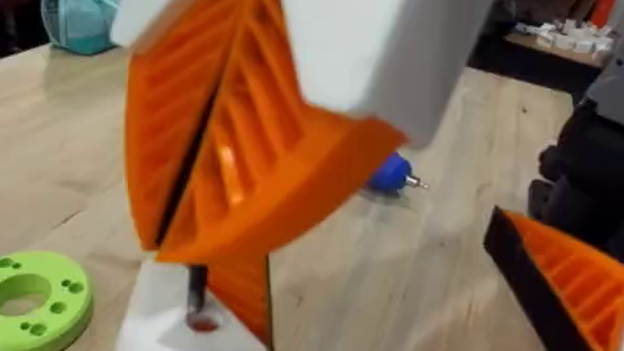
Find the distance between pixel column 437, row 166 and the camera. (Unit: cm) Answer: 59.1 centimetres.
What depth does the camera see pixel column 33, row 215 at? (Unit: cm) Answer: 39.2 centimetres.
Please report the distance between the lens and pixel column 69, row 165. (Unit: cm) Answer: 46.2 centimetres.
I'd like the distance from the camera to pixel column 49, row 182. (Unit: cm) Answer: 43.4 centimetres.
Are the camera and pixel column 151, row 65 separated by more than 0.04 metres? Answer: Yes.
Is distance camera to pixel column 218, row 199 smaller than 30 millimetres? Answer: No.
